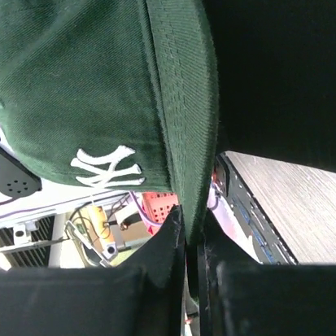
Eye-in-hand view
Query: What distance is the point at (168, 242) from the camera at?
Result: 10 cm
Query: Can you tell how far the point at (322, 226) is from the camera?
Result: 30 cm
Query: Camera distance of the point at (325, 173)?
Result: 28 cm
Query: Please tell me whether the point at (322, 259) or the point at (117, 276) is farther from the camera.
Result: the point at (322, 259)
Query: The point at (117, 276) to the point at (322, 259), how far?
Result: 33 cm
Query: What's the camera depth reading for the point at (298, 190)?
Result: 34 cm
